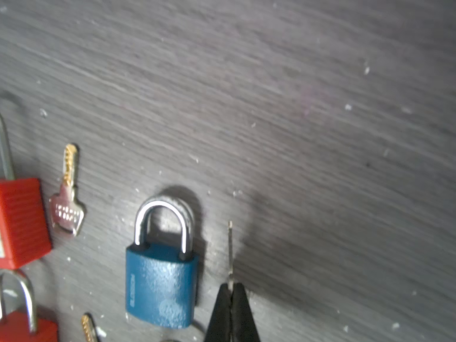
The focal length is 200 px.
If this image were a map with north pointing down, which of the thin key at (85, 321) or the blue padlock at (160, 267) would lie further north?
the thin key
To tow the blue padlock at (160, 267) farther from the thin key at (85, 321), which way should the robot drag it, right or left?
right
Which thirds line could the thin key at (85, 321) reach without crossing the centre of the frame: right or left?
left
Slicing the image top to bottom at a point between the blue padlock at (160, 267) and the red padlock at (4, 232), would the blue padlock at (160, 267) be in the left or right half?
right
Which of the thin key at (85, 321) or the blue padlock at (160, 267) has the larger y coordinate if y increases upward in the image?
the blue padlock
